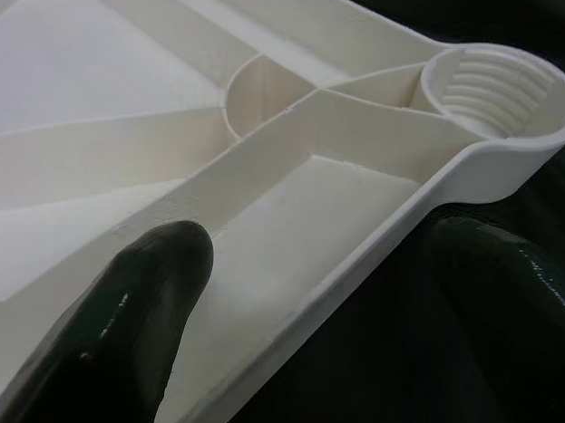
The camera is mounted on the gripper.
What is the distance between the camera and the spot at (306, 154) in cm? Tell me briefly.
The camera sees the spot at (306, 154) at a depth of 15.9 cm.
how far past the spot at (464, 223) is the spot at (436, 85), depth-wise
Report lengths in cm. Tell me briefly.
The extra depth of the spot at (436, 85) over the spot at (464, 223) is 7.1 cm.
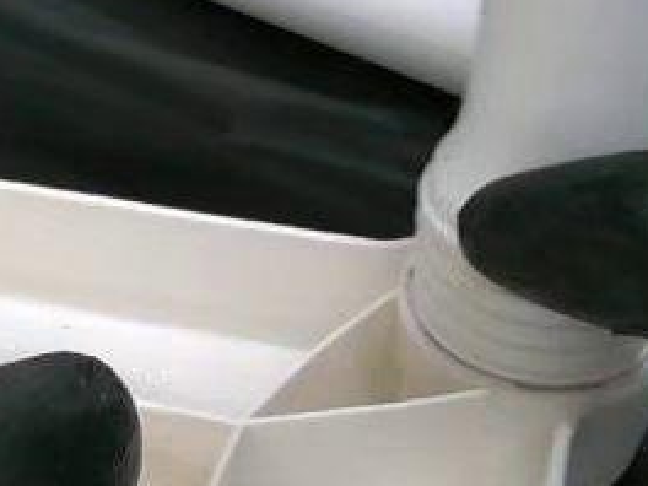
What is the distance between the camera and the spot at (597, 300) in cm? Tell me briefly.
The camera sees the spot at (597, 300) at a depth of 14.4 cm.
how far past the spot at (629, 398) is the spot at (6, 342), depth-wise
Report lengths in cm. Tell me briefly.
The extra depth of the spot at (6, 342) over the spot at (629, 398) is 3.3 cm.
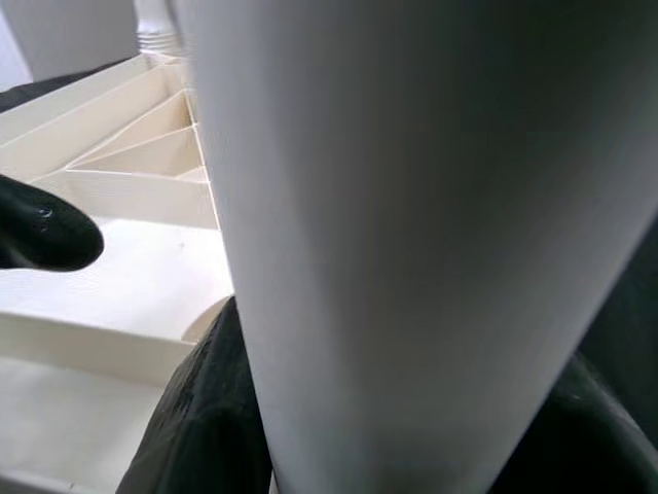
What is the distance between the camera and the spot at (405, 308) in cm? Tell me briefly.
The camera sees the spot at (405, 308) at a depth of 5.3 cm.
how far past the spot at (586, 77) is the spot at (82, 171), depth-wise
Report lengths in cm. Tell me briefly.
The extra depth of the spot at (82, 171) over the spot at (586, 77) is 25.6 cm.
